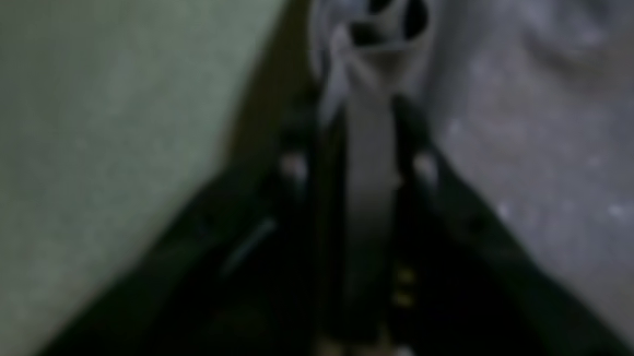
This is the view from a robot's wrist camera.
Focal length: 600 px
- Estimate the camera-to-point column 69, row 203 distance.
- 12.9 centimetres
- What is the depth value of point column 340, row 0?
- 12.9 centimetres
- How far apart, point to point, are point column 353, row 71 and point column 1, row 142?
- 7.5 centimetres
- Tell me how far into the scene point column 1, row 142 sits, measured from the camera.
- 12.6 centimetres
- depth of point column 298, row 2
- 13.3 centimetres
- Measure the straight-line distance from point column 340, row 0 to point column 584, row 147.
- 6.6 centimetres
